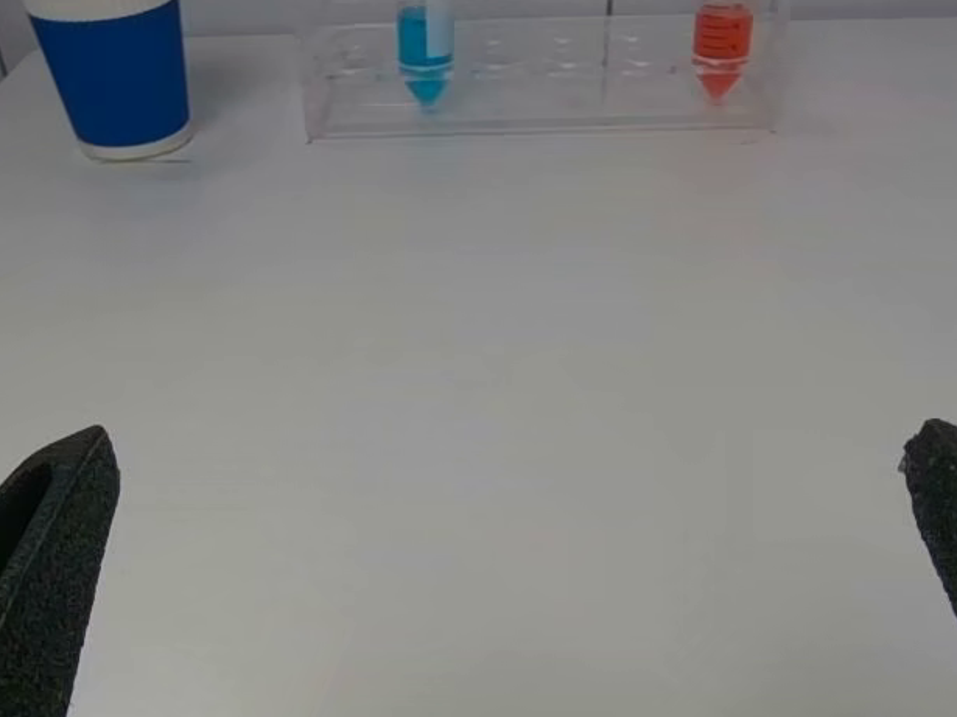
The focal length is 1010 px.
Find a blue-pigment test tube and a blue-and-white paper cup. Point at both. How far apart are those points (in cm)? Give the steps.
Blue-pigment test tube: at (424, 38), depth ≈ 50.4 cm
Blue-and-white paper cup: at (139, 108), depth ≈ 48.4 cm
Gap across the image ≈ 14.4 cm
Depth gap = 50.4 − 48.4 = 2.0 cm
Straight-line distance = √(gap across the image² + depth gap²) = √(14.4² + 2.0²) = 14.5 cm
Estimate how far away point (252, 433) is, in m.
0.339
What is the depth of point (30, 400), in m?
0.357
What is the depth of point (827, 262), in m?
0.411
